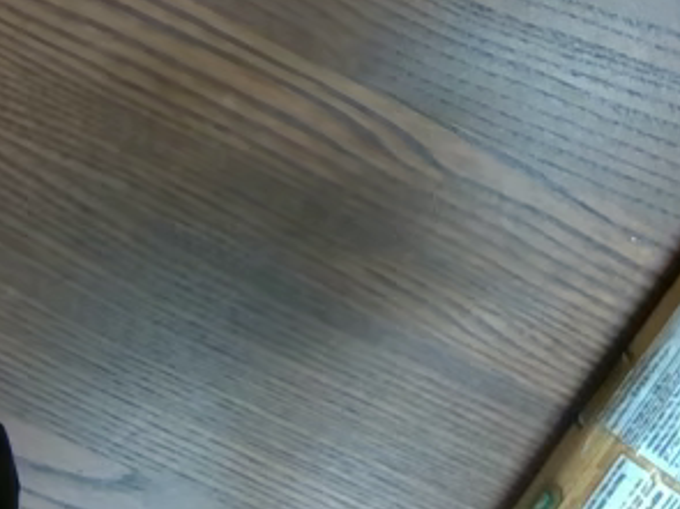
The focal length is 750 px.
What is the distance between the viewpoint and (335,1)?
23.6 cm

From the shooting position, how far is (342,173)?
251 mm

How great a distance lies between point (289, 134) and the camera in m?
0.249

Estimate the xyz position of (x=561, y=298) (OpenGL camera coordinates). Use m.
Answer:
(0.078, -0.015, -0.259)

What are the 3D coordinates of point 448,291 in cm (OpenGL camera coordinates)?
(3.8, -1.3, -26.1)

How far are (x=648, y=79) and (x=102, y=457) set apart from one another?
0.766 feet

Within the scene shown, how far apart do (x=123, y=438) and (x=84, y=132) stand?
11.1 centimetres

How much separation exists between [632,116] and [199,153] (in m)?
0.145

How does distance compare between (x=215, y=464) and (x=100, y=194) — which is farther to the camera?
(x=215, y=464)

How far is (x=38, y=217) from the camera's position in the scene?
0.261m

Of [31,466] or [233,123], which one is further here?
[31,466]

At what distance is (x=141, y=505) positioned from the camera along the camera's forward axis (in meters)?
0.288

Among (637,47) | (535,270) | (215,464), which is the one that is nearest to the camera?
(637,47)

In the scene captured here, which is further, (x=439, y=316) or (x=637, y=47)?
(x=439, y=316)

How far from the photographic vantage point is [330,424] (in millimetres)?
276

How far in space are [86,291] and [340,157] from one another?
99 mm

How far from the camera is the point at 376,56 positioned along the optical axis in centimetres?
24.0

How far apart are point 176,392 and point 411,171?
11.5cm

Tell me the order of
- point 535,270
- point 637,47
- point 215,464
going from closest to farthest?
point 637,47 → point 535,270 → point 215,464

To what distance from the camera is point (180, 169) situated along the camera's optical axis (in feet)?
0.832

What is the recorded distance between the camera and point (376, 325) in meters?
0.265

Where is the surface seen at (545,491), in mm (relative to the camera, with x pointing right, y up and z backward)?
(71, -82, -259)

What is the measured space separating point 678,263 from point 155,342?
0.607ft
